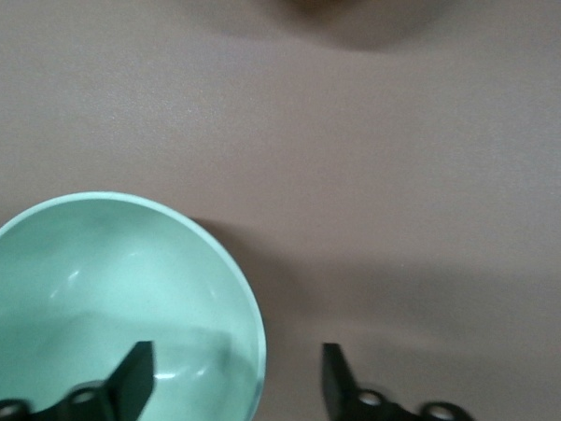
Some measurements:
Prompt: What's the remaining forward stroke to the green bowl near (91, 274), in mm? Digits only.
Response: 32

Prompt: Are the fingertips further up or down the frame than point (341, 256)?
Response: down

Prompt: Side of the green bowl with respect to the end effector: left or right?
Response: left

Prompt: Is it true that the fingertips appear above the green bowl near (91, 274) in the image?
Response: no

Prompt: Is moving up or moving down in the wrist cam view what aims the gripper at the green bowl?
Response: up

